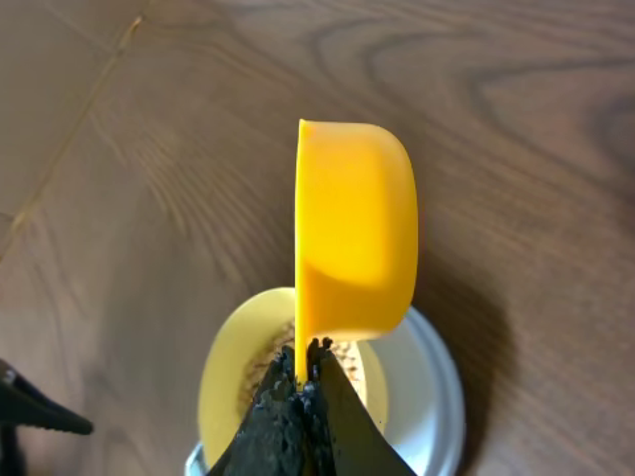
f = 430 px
[request] Measure how far the scoop at pixel x=355, y=238 and the bowl at pixel x=226, y=357 are from each other. (in centimetres)
[reply] 20.5
[request] The scoop at pixel x=355, y=238 is how far from the camera? (in centimetres)
[reply] 9.5
[request] Quick one: depth of point x=286, y=440? (in centimetres)
[reply] 6.7
